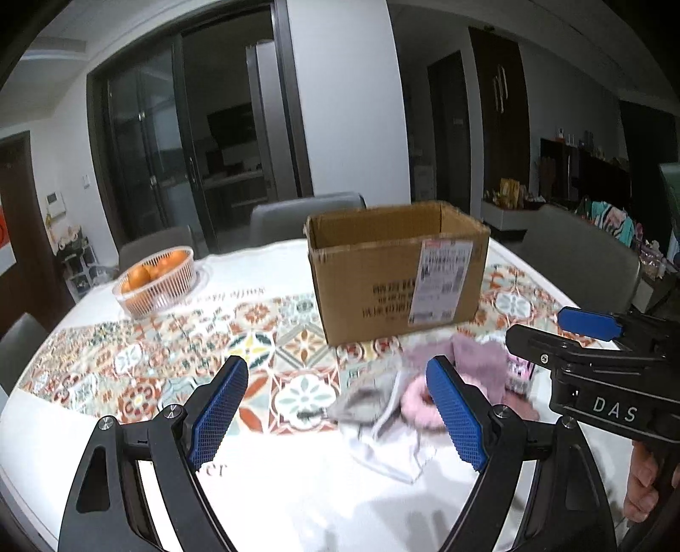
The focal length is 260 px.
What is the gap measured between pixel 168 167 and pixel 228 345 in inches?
63.02

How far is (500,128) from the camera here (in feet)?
5.981

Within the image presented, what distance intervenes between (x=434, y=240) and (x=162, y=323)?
1.744ft

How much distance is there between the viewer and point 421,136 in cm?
314.8

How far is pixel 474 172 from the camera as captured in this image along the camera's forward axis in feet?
7.509

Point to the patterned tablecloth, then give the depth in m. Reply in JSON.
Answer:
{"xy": [255, 340], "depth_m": 0.395}

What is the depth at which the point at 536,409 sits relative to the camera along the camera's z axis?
0.215 metres

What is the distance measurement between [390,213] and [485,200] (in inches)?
92.50

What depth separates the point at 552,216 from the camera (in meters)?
0.464

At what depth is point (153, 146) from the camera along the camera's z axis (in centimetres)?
122.9

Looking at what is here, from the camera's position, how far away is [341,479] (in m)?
0.202

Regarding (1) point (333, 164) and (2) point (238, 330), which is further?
(1) point (333, 164)

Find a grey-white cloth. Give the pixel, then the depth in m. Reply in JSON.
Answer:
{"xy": [374, 408], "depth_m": 0.231}

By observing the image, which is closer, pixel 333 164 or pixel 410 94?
pixel 333 164

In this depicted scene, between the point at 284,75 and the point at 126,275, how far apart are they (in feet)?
4.210

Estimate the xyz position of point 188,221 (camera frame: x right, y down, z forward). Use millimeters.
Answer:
(-1018, -461, 1552)

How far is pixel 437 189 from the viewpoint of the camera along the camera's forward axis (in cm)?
333.8

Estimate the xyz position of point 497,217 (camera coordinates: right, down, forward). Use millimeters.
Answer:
(1476, -657, 2006)
